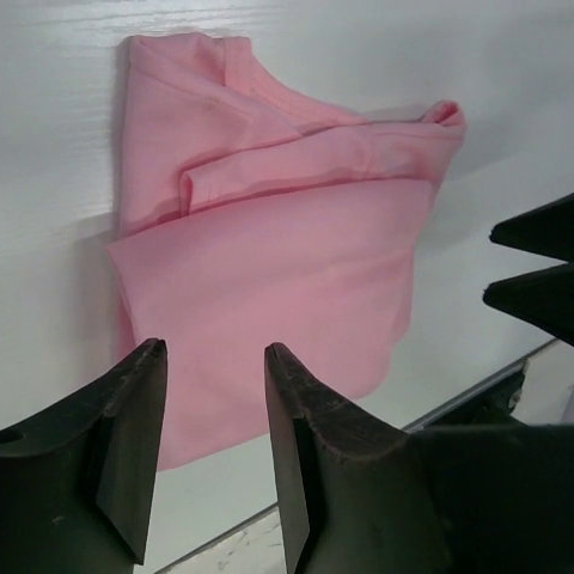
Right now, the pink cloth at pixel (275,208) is 13 cm from the gripper tips.
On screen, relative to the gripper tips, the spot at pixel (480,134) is higher.
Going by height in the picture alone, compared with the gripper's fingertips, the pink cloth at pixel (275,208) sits higher.
